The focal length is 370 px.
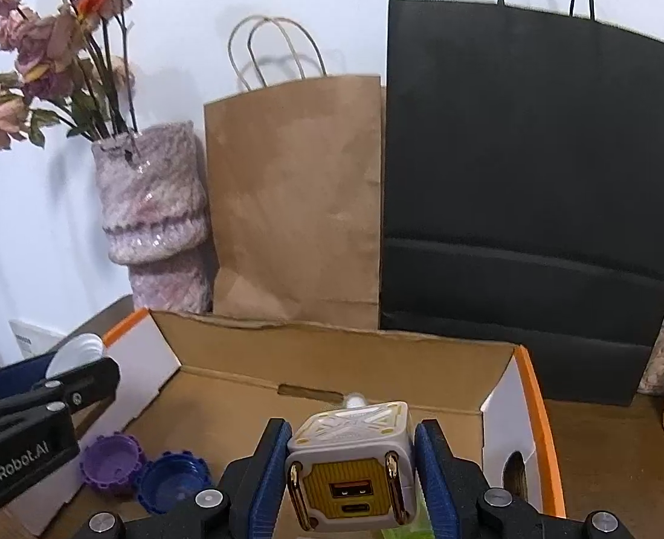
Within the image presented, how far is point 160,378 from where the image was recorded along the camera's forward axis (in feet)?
1.01

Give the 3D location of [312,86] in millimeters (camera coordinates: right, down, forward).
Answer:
(-20, -172, 316)

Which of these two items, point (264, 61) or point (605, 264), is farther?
point (264, 61)

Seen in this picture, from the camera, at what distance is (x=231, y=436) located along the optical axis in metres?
0.26

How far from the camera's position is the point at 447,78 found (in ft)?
0.77

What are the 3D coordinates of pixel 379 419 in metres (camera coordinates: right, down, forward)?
(0.015, 0.046, 0.107)

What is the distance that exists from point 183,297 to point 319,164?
22.3 centimetres

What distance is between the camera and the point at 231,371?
0.32m

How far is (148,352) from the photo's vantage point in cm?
30.5

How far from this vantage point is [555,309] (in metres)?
0.26

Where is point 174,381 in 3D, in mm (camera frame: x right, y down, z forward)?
(-152, 101, 321)

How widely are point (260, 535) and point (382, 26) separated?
407 millimetres

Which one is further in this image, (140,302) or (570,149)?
(140,302)

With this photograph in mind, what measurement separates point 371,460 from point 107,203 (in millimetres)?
387

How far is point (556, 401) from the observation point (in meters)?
0.27

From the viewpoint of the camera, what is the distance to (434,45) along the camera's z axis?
23.0 cm

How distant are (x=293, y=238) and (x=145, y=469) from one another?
0.24 m

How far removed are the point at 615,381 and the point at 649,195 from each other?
0.17 meters

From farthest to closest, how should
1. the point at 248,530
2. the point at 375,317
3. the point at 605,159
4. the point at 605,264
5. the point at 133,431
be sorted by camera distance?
the point at 375,317 → the point at 133,431 → the point at 605,264 → the point at 605,159 → the point at 248,530

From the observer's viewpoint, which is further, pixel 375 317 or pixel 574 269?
pixel 375 317

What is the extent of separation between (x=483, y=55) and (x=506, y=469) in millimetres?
279

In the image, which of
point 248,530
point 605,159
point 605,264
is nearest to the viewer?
point 248,530

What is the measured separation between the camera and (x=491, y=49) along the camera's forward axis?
0.22 m
